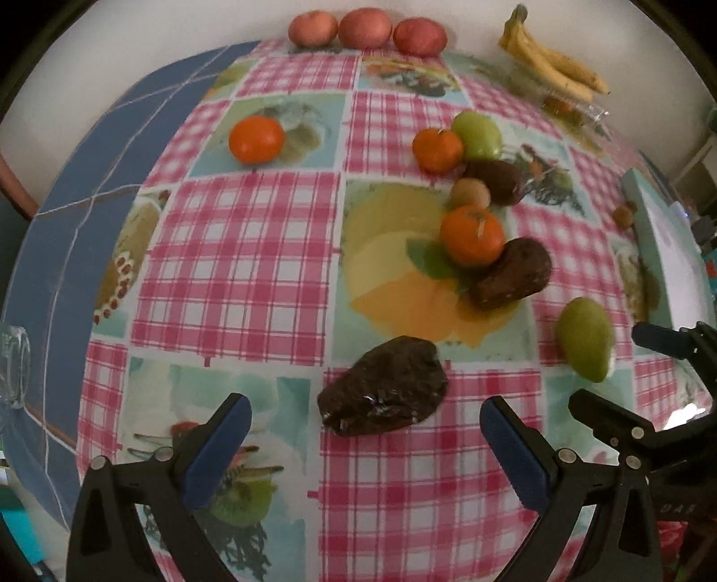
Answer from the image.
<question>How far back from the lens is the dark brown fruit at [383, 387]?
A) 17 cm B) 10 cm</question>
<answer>B) 10 cm</answer>
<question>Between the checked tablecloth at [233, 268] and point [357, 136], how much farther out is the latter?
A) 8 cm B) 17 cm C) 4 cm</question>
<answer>C) 4 cm</answer>
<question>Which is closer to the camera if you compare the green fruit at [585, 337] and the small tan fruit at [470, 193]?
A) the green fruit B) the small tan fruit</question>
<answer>A) the green fruit</answer>
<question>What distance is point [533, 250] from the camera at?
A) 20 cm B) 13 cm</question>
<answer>B) 13 cm</answer>
